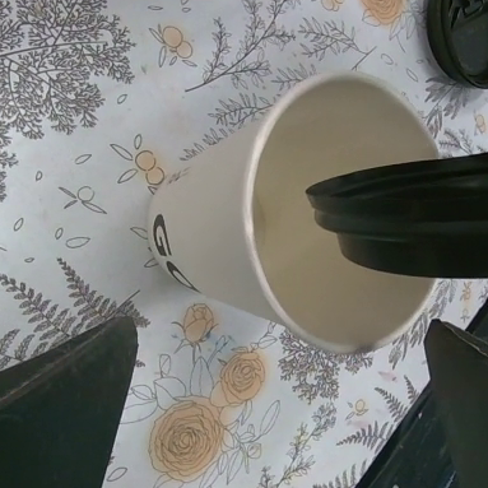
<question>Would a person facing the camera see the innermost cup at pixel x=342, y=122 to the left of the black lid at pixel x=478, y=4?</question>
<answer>no</answer>
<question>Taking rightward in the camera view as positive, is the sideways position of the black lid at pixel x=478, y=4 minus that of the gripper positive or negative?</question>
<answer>positive</answer>
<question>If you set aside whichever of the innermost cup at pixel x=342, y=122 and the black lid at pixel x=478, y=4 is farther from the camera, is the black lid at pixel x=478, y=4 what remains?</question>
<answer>no</answer>
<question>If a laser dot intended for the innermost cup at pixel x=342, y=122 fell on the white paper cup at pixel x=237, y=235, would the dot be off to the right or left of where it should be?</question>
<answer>left</answer>
